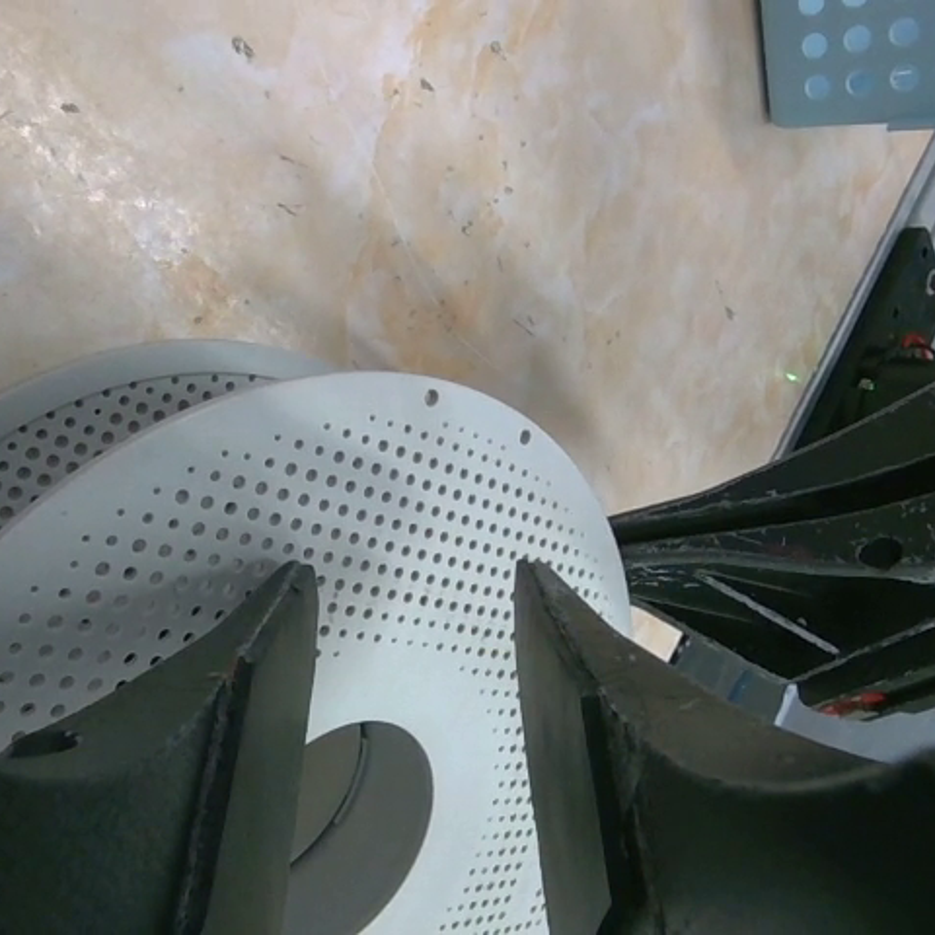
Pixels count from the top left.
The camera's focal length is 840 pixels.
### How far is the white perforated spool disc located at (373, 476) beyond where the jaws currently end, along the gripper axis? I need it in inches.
roughly 0.8 inches

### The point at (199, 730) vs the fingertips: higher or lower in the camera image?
lower

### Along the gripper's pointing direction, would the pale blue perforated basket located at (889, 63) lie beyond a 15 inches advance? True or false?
false

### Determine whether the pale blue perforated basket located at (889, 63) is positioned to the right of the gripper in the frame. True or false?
true

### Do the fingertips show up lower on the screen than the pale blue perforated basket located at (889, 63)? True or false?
true

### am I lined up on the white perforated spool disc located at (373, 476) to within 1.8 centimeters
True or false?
true

